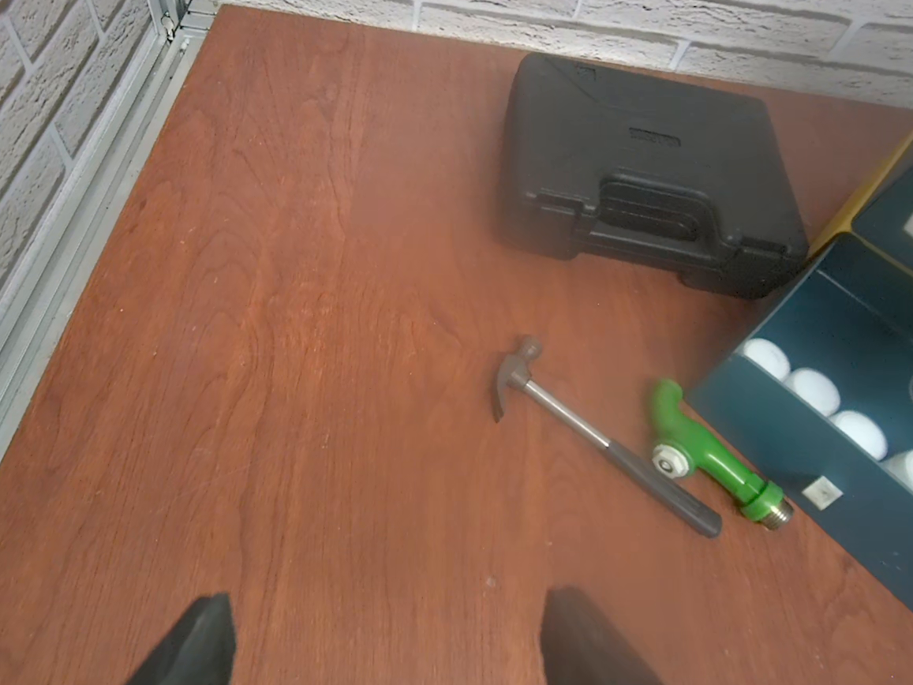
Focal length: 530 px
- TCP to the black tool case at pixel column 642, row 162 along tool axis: 37 cm.
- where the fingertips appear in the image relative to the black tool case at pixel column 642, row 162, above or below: Below.
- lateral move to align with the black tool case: Right: 20 cm.
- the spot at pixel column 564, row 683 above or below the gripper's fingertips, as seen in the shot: Below.
